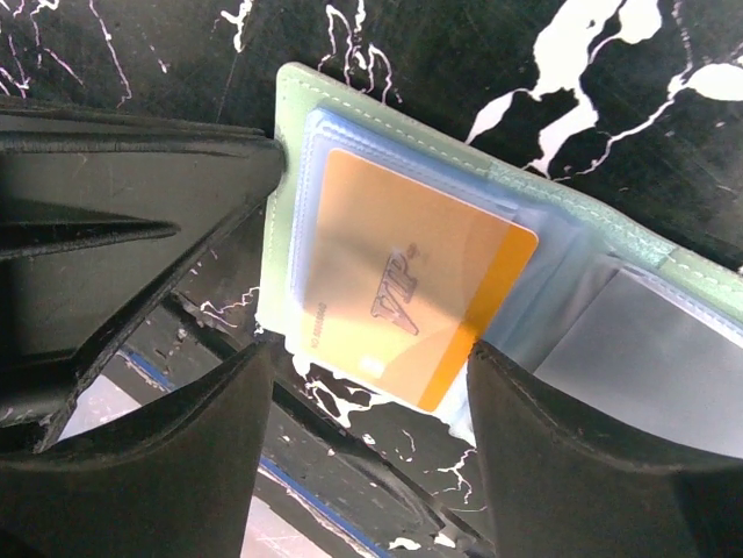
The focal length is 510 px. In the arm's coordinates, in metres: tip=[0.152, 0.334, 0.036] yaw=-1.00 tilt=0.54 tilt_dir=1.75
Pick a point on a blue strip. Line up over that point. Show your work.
Blue strip: pixel (273, 470)
Going straight down, the gripper lands at: (388, 322)
Gap right in the image ≈ -0.079 m
Gap up in the image ≈ -0.166 m
Image right, in the arm's axes = (cos(yaw), sin(yaw)) = (cos(-1.00), sin(-1.00)) = (0.540, -0.841)
Image up, in the arm's axes = (-sin(yaw), cos(yaw)) = (0.841, 0.540)
Move = gap right · image right + gap up · image up = -0.079 · (0.540, -0.841) + (-0.166) · (0.841, 0.540) = (-0.182, -0.023) m
Target = tip + move = (0.152, 0.334) + (-0.182, -0.023) = (-0.030, 0.311) m
Distance to move = √((-0.182)² + (-0.023)²) = 0.183 m
Lined up already (within 0.02 m)? 0.183 ≥ 0.02, so no
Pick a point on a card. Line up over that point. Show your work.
Card: pixel (419, 258)
Going straight down, the gripper lands at: (388, 322)
Gap right in the image ≈ 0.008 m
Gap up in the image ≈ 0.028 m
Image right, in the arm's axes = (cos(yaw), sin(yaw)) = (cos(-1.00), sin(-1.00)) = (0.540, -0.841)
Image up, in the arm's axes = (-sin(yaw), cos(yaw)) = (0.841, 0.540)
Move = gap right · image right + gap up · image up = 0.008 · (0.540, -0.841) + 0.028 · (0.841, 0.540) = (0.028, 0.008) m
Target = tip + move = (0.152, 0.334) + (0.028, 0.008) = (0.180, 0.342) m
Distance to move = √(0.028² + 0.008²) = 0.029 m
Lined up already (within 0.02 m)? 0.029 ≥ 0.02, so no
